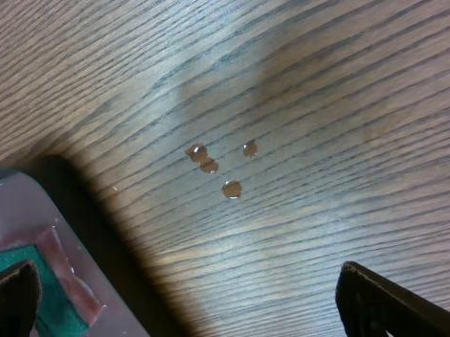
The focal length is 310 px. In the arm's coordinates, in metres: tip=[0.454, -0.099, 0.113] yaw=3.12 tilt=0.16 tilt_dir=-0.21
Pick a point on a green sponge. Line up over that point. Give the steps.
Green sponge: at (60, 323)
Where the gripper would land: (216, 147)
Error right in the picture: about -0.118 m
Error up in the picture: about -0.149 m
Picture right, in the arm's axes = (cos(yaw), sin(yaw)) = (cos(3.12), sin(3.12)) = (-1.000, 0.022)
Picture up, in the arm's axes = (-sin(yaw), cos(yaw)) = (-0.022, -1.000)
Move = error right * picture right + error up * picture up = -0.118 * (-1.000, 0.022) + (-0.149) * (-0.022, -1.000) = (0.121, 0.146) m
New position = tip + move = (0.454, -0.099) + (0.121, 0.146) = (0.575, 0.047) m
Distance to move = sqrt(0.121^2 + 0.146^2) = 0.190 m
Lined up before moving (within 0.02 m)? 0.190 >= 0.02, so no
